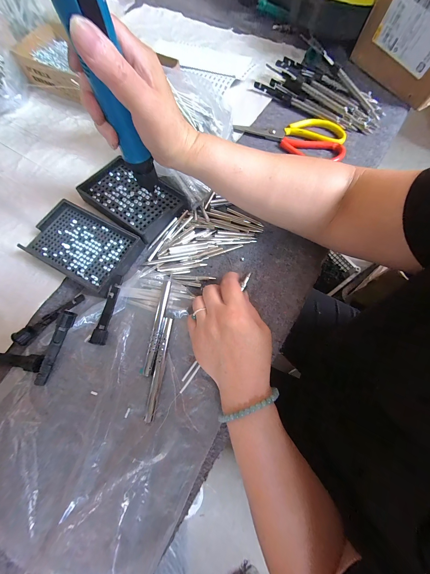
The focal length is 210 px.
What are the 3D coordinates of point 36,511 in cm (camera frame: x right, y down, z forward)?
(-16.5, 20.8, 19.7)

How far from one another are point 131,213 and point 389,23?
1.920 feet

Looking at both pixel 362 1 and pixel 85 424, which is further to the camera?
pixel 362 1

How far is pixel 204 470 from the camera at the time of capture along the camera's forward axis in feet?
0.706

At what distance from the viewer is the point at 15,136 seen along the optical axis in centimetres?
37.7

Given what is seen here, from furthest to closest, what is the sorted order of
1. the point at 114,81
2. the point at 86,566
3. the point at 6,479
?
the point at 6,479
the point at 86,566
the point at 114,81

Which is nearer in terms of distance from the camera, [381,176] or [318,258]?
[381,176]

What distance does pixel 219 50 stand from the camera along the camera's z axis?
46.9cm

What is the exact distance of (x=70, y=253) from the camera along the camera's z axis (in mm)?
283

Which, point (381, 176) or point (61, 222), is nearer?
point (381, 176)

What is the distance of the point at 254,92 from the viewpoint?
0.427 meters

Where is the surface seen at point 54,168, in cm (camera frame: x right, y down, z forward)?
(-26.4, -19.6, 35.1)

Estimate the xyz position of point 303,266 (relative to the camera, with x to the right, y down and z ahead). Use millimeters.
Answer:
(122, -29, 294)

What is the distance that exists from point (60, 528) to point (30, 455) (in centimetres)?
7.1

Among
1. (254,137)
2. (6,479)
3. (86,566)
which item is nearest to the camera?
(86,566)

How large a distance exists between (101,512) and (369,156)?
59.9 centimetres

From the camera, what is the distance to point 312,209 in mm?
236

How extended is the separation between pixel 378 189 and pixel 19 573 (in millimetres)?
486

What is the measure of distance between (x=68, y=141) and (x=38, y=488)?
0.490m

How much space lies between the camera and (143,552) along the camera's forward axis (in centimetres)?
18.6

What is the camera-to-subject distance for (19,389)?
231mm

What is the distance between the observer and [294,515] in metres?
0.188

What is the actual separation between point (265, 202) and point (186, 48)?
533 millimetres
